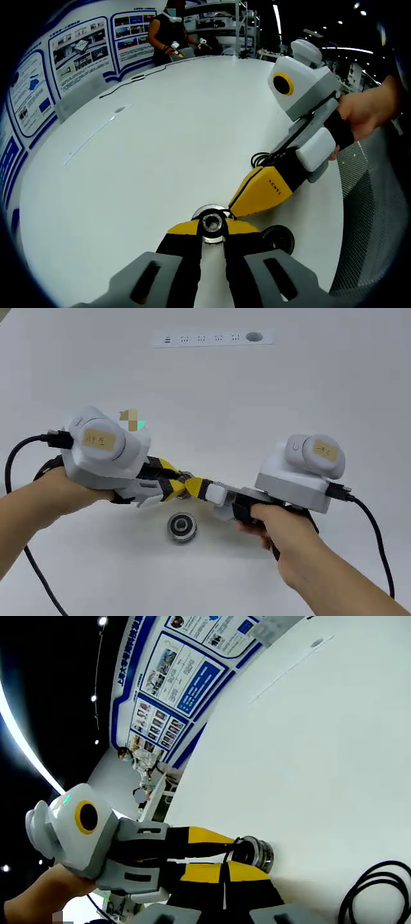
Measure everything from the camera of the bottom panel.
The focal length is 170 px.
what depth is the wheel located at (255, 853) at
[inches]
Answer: Approximately 4.9 in.
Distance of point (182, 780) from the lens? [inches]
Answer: Approximately 28.2 in.
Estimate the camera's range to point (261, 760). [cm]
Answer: Approximately 23.1 cm.
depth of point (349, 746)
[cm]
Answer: Approximately 10.8 cm.
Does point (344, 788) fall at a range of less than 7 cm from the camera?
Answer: Nope.
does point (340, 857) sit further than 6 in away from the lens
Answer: Nope.
